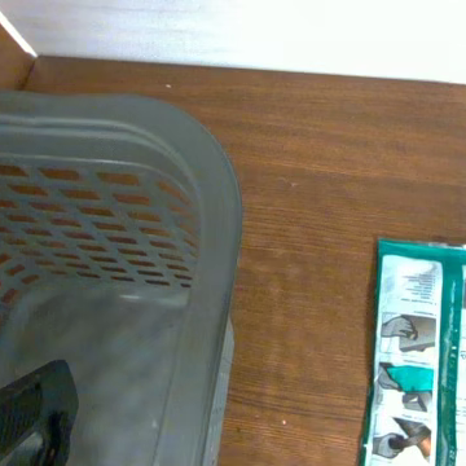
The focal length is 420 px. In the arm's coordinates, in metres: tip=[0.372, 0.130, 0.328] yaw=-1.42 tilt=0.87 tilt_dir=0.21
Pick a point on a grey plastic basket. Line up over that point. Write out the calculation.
Grey plastic basket: at (55, 201)
Spot straight below the gripper: (306, 408)
Offset right in the picture ≈ -0.155 m
Offset up in the picture ≈ 0.119 m
Picture right, in the arm's axes = (cos(yaw), sin(yaw)) = (cos(-1.42), sin(-1.42)) = (0.150, -0.989)
Picture up, in the arm's axes = (-sin(yaw), cos(yaw)) = (0.989, 0.150)
Move = offset right × picture right + offset up × picture up = -0.155 × (0.150, -0.989) + 0.119 × (0.989, 0.150) = (0.094, 0.171) m
Goal = tip + move = (0.372, 0.130) + (0.094, 0.171) = (0.466, 0.301) m
Length of the move = √(0.094² + 0.171²) = 0.195 m
Lined up before moving (within 0.02 m)? 0.195 ≥ 0.02, so no
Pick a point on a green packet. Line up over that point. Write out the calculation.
Green packet: at (445, 285)
Spot straight below the gripper: (306, 408)
Offset right in the picture ≈ 0.143 m
Offset up in the picture ≈ 0.116 m
Picture right, in the arm's axes = (cos(yaw), sin(yaw)) = (cos(-1.42), sin(-1.42)) = (0.150, -0.989)
Picture up, in the arm's axes = (-sin(yaw), cos(yaw)) = (0.989, 0.150)
Move = offset right × picture right + offset up × picture up = 0.143 × (0.150, -0.989) + 0.116 × (0.989, 0.150) = (0.136, -0.124) m
Goal = tip + move = (0.372, 0.130) + (0.136, -0.124) = (0.508, 0.006) m
Length of the move = √(0.136² + (-0.124)²) = 0.184 m
Lined up before moving (within 0.02 m)? 0.184 ≥ 0.02, so no
